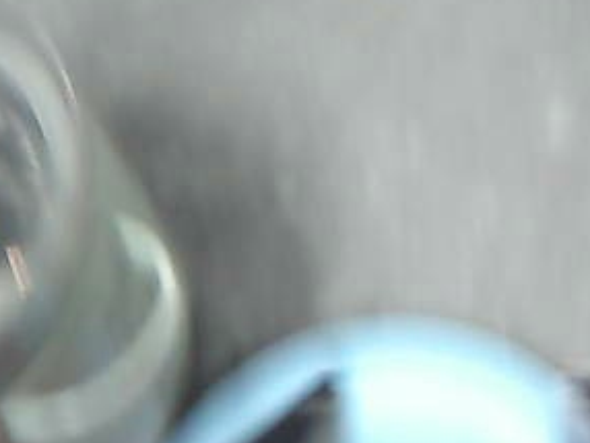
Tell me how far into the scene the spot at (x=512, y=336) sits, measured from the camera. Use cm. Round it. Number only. 40
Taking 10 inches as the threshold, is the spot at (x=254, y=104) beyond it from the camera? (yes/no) yes
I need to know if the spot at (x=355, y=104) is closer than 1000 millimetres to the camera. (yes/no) yes
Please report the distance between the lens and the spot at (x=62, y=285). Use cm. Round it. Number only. 31
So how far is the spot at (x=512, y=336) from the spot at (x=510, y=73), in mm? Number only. 161
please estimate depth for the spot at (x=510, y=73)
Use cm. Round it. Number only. 49
